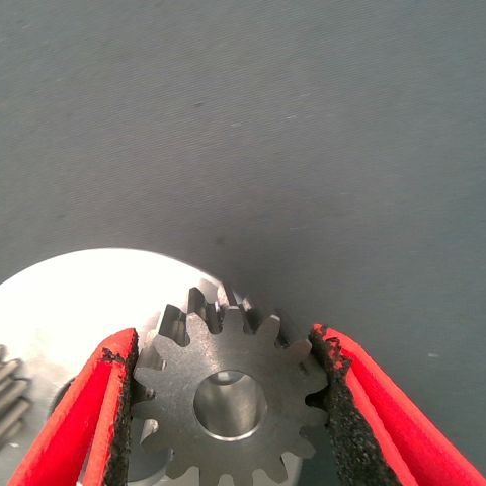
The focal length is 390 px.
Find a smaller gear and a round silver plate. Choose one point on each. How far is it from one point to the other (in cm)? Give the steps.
Smaller gear: pixel (230, 405), depth ≈ 8.5 cm
Round silver plate: pixel (83, 294), depth ≈ 14.2 cm
Gap across the image ≈ 5.0 cm
Depth gap = 14.2 - 8.5 = 5.7 cm
Distance = √(gap across the image² + depth gap²) = √(5.0² + 5.7²) = 7.6 cm
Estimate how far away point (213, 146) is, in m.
0.142
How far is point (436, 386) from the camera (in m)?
0.147
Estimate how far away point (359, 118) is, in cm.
14.0
